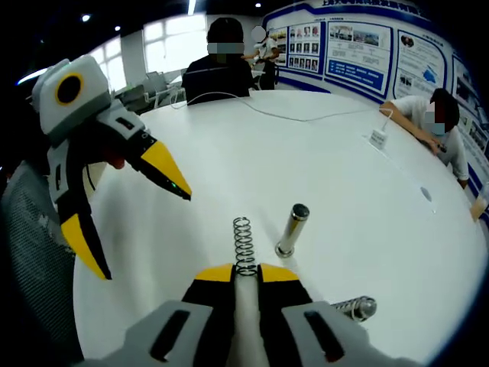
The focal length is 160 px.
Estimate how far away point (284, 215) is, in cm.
16.0
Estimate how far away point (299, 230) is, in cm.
10.0
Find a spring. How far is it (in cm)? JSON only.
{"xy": [245, 254], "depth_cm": 13.1}
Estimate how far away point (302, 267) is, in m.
0.120
